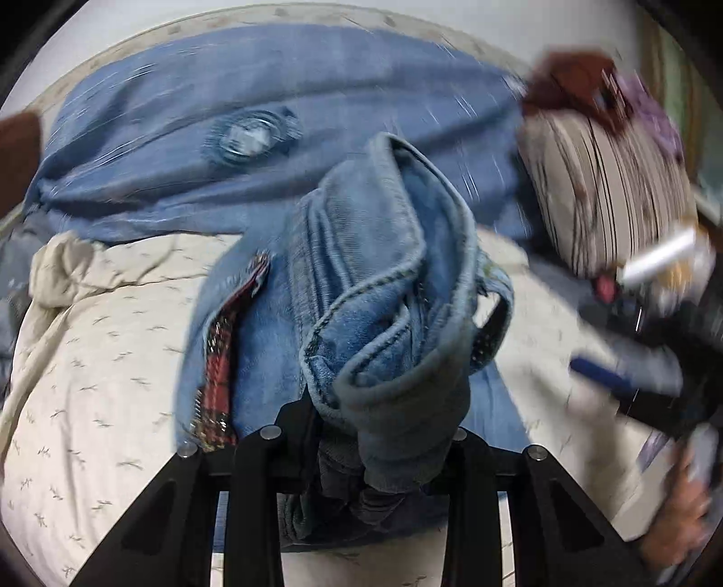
camera distance difference point (556, 165) vs the bunched jeans at (384, 289): 10.2 in
distance the bunched jeans at (384, 289) to point (561, 461): 8.8 in
point (263, 212) camera range: 15.2 in
point (291, 535) camera depth: 3.8 in
